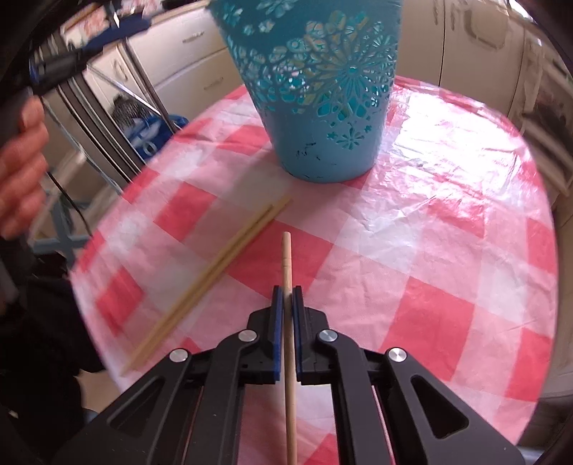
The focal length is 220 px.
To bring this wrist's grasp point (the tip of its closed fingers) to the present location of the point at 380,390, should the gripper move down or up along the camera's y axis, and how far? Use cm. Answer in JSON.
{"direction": "down", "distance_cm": 1.7}

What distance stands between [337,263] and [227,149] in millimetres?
169

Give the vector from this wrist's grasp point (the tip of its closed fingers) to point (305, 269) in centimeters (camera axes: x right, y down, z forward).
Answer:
(1.0, -1.8, 0.9)

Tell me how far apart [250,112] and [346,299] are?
254 mm

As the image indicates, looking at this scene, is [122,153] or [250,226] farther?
[122,153]

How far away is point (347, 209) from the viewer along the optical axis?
15.5cm

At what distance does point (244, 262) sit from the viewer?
0.149 m

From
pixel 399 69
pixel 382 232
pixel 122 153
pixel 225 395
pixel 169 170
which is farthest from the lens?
pixel 399 69

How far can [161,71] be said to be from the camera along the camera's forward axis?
0.708 metres

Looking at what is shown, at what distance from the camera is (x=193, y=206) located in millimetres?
185

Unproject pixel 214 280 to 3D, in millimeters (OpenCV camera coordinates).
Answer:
(-51, 29, 145)

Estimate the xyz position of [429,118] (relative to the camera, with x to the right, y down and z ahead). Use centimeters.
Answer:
(16.8, -14.5, 19.3)

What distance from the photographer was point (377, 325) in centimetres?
11.2

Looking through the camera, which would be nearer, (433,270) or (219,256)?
(433,270)

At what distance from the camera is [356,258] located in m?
0.136

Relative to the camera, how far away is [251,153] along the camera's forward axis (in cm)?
20.6

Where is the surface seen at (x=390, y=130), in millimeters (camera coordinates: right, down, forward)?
(107, -113, 192)

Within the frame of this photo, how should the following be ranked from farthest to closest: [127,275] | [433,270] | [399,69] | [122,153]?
[399,69], [122,153], [127,275], [433,270]

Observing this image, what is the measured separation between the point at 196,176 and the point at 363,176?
0.160m

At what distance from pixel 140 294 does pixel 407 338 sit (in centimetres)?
19.6

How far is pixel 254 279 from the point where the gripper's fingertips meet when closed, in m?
0.028

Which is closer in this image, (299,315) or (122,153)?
(299,315)

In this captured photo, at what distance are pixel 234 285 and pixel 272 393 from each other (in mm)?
73

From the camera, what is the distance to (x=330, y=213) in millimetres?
156

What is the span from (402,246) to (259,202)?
0.368ft

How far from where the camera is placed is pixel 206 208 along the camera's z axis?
181 mm

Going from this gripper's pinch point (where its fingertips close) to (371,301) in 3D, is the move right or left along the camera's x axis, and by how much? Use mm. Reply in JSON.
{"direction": "right", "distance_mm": 48}
